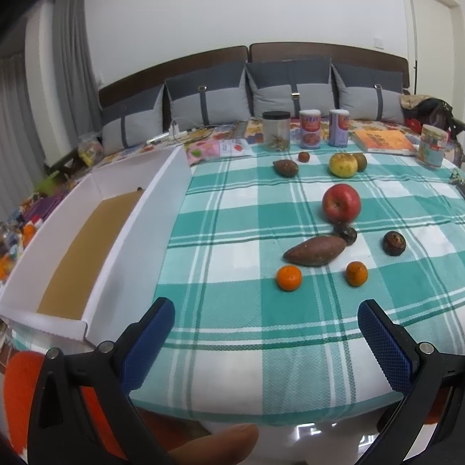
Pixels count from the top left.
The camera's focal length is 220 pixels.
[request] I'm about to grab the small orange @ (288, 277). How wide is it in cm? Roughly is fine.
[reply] 3
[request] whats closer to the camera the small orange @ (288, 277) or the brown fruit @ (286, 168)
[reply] small orange
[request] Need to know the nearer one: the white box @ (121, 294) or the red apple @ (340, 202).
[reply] white box
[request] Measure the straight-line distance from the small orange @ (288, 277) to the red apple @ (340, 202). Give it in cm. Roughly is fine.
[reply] 15
